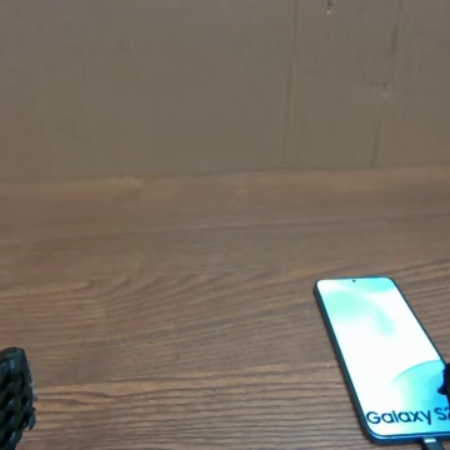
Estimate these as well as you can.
Q: Is the phone at (388,355) located on the left relative to the gripper in this image?
A: No.
Q: Distance the end effector must still advance to come level with the phone at (388,355)?
A: Roughly 15.9 cm.
